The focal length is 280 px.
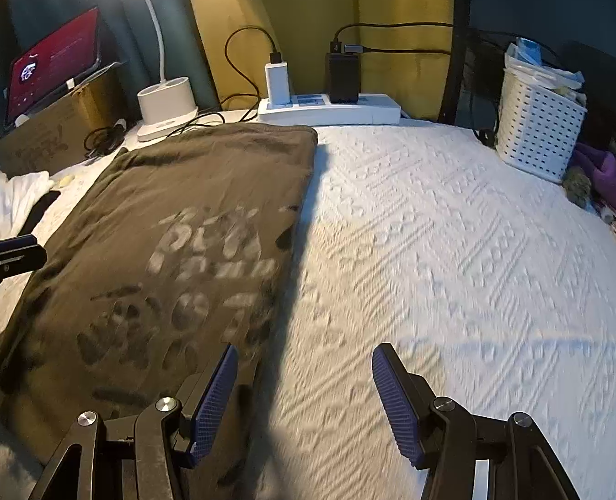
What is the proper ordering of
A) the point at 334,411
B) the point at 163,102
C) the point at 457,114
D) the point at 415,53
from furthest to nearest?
1. the point at 163,102
2. the point at 457,114
3. the point at 415,53
4. the point at 334,411

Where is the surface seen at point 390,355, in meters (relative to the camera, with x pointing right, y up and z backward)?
(0.033, -0.042, -0.103)

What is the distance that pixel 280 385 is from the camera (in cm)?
13.0

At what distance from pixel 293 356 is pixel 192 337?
0.182ft

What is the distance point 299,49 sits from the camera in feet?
1.048

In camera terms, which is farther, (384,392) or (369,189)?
(369,189)

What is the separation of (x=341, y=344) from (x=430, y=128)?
1.084 feet

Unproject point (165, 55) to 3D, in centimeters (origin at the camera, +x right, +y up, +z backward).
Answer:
(-22.6, 32.4, -33.3)

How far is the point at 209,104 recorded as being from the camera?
1.379ft

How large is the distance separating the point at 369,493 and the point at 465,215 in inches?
8.33

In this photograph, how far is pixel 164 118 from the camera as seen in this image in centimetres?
38.8

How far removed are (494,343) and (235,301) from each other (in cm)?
15.3

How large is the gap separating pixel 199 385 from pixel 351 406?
77mm

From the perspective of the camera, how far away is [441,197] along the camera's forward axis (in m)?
0.227

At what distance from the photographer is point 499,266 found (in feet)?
0.561

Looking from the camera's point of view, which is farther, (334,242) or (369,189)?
(369,189)

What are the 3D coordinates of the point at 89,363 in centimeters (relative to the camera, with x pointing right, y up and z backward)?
(-13.2, -6.4, -12.2)

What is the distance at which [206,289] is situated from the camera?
0.157m

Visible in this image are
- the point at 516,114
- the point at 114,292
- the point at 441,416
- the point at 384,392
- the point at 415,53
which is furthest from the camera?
the point at 415,53

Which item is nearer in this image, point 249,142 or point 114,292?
point 114,292

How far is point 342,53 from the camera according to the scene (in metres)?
0.294

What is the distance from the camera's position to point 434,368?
5.09 inches

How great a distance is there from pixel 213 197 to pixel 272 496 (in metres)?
0.207
